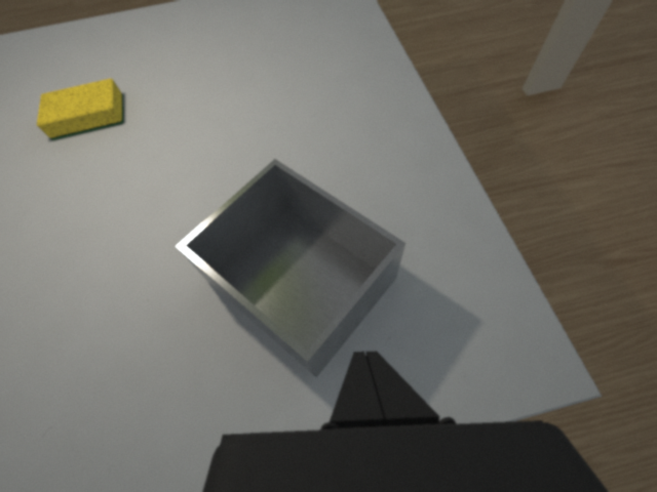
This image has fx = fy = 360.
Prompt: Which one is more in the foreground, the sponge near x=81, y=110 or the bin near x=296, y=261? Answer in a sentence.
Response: Depth-wise, of the sponge near x=81, y=110 and the bin near x=296, y=261, the nearer is the bin.

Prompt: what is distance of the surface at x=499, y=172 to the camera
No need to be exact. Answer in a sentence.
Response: Along the camera's viewing axis, the surface at x=499, y=172 is 129 cm out.

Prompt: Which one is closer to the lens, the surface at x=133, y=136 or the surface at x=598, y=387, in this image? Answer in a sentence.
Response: Depth-wise, of the surface at x=133, y=136 and the surface at x=598, y=387, the nearer is the surface at x=133, y=136.

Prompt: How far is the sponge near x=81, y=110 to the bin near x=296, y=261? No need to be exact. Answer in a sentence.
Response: The estimated distance from the bin near x=296, y=261 to the sponge near x=81, y=110 is 41 cm.

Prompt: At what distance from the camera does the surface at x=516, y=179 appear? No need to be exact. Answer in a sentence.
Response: The distance from the camera to the surface at x=516, y=179 comes out to 127 cm.

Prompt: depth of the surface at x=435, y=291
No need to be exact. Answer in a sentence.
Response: The image puts the surface at x=435, y=291 at a depth of 42 cm.

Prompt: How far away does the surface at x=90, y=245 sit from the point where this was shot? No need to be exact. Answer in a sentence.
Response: Looking through the camera, the surface at x=90, y=245 is about 47 cm away.

